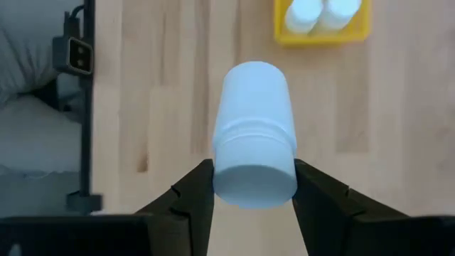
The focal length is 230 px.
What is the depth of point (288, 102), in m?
0.120
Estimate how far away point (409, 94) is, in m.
0.328
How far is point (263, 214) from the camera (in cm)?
34.2
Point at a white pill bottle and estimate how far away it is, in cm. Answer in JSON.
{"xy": [255, 143], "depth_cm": 8.9}
